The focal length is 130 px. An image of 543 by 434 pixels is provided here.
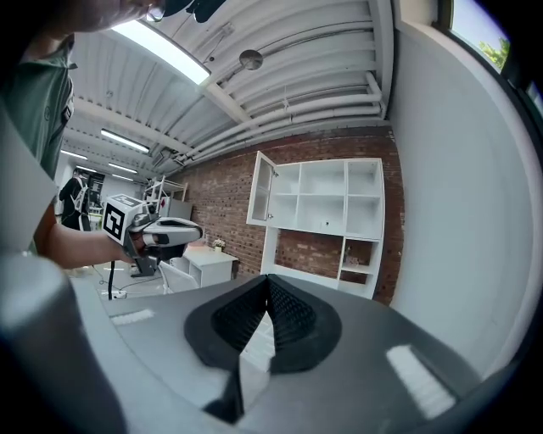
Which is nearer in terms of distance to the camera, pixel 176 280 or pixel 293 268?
pixel 176 280

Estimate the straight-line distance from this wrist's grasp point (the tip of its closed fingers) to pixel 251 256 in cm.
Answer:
166.5

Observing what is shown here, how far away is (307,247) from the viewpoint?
132.6 cm

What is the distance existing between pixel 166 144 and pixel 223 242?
2671 mm

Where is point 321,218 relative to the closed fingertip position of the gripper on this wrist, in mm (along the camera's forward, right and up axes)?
(1128, 509, 12)

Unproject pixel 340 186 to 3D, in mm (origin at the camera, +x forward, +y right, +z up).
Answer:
(1179, 697, 273)

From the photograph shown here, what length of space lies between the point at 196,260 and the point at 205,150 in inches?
78.68

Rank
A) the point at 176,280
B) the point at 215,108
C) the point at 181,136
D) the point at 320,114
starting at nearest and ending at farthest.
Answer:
the point at 176,280
the point at 320,114
the point at 215,108
the point at 181,136

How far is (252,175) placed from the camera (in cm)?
185.2

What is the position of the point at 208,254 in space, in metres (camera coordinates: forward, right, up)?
(1.630, -0.862, -0.561)

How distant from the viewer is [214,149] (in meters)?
2.044

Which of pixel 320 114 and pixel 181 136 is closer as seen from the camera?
pixel 320 114

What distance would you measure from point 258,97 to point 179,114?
143.1 centimetres

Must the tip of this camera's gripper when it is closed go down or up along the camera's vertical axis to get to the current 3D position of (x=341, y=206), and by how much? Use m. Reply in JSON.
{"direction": "up", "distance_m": 0.128}

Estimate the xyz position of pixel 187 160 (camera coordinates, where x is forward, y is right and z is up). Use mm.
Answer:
(2591, -1970, 1262)

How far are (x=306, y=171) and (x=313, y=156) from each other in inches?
11.97

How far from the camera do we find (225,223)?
200.1 centimetres

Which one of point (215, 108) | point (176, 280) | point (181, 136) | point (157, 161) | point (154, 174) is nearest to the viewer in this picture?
point (176, 280)

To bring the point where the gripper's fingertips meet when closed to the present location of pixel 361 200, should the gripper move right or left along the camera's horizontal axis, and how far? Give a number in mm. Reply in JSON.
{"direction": "right", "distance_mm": 799}

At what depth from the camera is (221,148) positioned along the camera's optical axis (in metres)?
2.052

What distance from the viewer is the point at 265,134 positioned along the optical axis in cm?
162.8

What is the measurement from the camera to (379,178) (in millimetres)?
828

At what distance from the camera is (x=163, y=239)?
0.603ft

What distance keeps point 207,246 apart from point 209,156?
188.6cm

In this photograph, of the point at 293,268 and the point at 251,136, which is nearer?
the point at 293,268

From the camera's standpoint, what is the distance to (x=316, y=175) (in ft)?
4.324

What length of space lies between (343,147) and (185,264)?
2.593 metres
